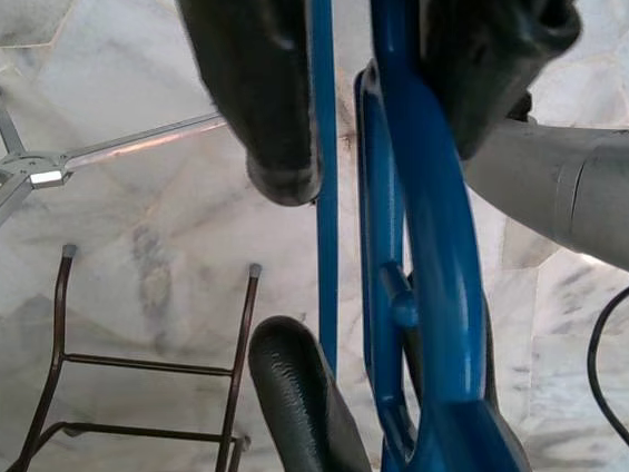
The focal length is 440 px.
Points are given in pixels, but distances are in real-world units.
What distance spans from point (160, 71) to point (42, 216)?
38.5cm

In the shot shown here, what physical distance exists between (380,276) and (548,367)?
1.24 meters

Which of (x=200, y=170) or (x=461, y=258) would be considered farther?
(x=200, y=170)

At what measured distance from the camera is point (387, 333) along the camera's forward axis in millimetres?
123

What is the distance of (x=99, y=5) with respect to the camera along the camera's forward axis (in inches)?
27.58

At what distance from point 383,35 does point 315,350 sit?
7.9 cm

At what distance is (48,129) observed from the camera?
2.596 feet

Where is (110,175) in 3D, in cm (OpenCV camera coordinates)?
(-38.2, -11.5, 83.5)

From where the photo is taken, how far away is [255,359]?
13.1cm

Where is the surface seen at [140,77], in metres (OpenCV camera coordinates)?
(-0.294, -0.270, 0.752)

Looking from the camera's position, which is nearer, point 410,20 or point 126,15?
point 410,20

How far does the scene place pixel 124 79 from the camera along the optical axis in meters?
0.75

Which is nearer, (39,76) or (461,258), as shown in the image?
(461,258)

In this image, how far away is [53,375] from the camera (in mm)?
887

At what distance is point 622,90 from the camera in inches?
32.42

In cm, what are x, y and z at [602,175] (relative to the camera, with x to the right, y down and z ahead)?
(15.9, -3.4, 24.3)

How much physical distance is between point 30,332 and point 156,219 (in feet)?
1.41

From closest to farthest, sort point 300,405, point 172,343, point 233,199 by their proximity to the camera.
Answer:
point 300,405 → point 233,199 → point 172,343

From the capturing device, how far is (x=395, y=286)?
0.364 feet

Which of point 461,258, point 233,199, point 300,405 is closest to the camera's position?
point 461,258

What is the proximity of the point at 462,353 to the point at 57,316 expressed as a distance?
39.85 inches

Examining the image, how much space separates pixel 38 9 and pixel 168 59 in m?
0.21

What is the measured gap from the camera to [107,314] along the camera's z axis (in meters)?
0.99
